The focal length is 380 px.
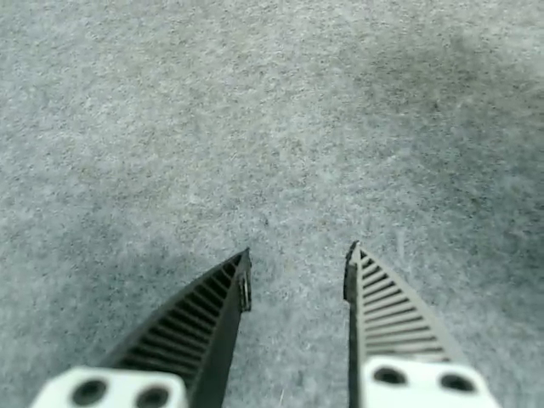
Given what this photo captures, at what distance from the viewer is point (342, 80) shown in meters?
0.24

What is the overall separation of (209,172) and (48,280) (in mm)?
101

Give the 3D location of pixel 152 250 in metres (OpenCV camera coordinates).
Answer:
(-0.062, 0.025, 0.201)

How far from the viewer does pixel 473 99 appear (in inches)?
8.61

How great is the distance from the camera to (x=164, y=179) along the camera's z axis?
22.3 centimetres

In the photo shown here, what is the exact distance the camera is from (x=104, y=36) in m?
0.30

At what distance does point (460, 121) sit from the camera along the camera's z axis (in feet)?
0.70

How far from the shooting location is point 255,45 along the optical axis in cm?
27.1

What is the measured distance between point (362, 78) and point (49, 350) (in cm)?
22.6

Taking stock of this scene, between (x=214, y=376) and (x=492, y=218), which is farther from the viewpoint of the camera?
(x=492, y=218)

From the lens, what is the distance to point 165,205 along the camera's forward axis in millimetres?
214

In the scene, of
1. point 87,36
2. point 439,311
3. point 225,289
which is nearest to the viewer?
point 225,289

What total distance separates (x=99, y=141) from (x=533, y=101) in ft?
0.84

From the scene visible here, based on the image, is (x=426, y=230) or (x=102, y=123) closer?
(x=426, y=230)

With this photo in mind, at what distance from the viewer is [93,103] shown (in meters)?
0.27

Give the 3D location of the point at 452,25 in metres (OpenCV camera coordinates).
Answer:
(0.118, -0.116, 0.251)

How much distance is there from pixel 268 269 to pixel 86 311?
9.2cm

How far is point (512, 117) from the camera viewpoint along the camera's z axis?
0.21 meters

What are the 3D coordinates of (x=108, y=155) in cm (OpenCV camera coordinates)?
(-10.1, -2.9, 23.9)

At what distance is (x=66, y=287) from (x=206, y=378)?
0.471 ft

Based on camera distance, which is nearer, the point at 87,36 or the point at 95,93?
the point at 95,93

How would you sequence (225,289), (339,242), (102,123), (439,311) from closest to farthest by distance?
1. (225,289)
2. (439,311)
3. (339,242)
4. (102,123)

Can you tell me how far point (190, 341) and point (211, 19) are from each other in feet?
0.88
